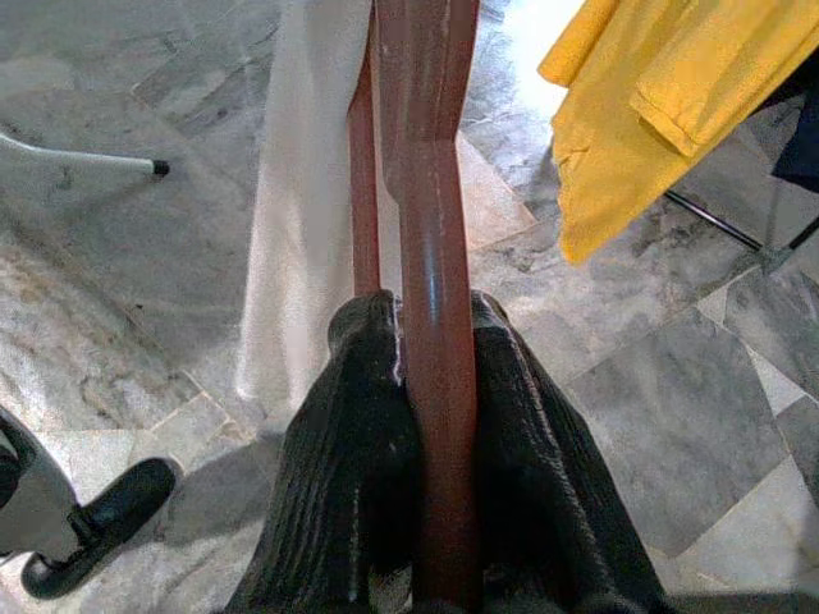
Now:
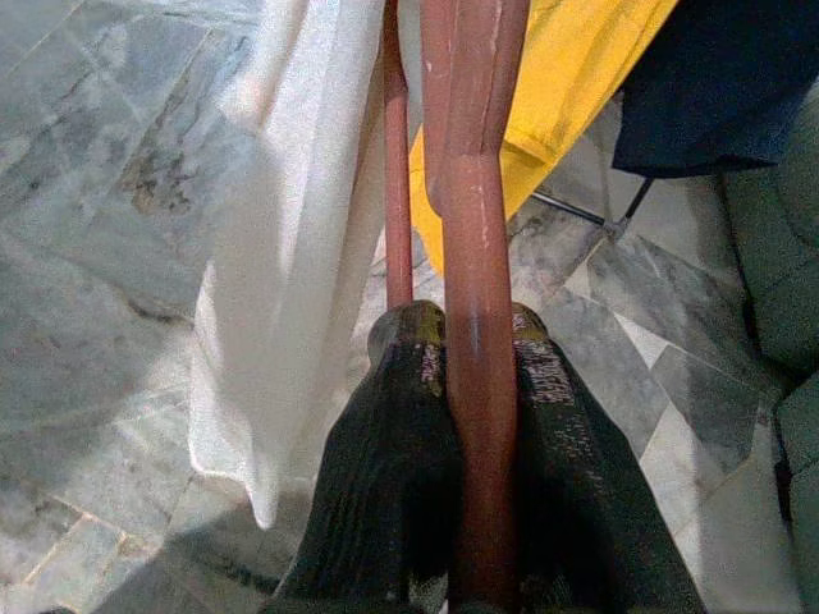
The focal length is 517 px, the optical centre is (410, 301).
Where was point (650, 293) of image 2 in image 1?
[797, 336]
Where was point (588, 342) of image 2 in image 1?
[707, 369]
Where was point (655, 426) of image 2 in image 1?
[764, 476]
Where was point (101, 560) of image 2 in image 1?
[208, 433]
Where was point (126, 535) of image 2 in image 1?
[229, 419]
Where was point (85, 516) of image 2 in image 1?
[203, 393]
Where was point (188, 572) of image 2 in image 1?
[271, 465]
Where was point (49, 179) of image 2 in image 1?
[234, 110]
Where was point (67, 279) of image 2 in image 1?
[230, 196]
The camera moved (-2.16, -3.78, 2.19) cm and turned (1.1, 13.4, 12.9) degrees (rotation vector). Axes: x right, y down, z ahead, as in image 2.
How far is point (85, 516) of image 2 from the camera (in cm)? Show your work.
Same point in image 1: (203, 393)
Lens distortion: small
Without the rotation = (203, 393) rotated by (-1.1, -13.4, -12.9) degrees = (77, 481)
Shift in y = 481 - 516 = -35 px
Pixels from centre = 481 - 301 = 180 px
Depth = (focal length · move down - pixels from centre · move ahead) / shift = (517 · (-3.78) - 180 · 2.19) / (-35) = (-1954.26 - 394.2) / (-35) = -2348.46 / (-35) = 67.1 cm
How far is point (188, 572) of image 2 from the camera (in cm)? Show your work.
Same point in image 1: (271, 465)
Lens distortion: small
Without the rotation = (271, 465) rotated by (-1.1, -13.4, -12.9) degrees = (177, 535)
Shift in y = 535 - 572 = -37 px
Pixels from centre = 535 - 301 = 234 px
Depth = (focal length · move down - pixels from centre · move ahead) / shift = (517 · (-3.78) - 234 · 2.19) / (-37) = (-1954.26 - 512.46) / (-37) = -2466.72 / (-37) = 66.7 cm
